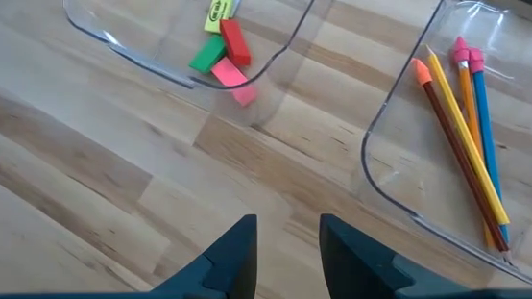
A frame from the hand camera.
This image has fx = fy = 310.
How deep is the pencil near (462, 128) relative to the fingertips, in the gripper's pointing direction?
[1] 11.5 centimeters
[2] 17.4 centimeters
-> [2] 17.4 centimeters
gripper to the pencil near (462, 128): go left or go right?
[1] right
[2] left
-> [1] right
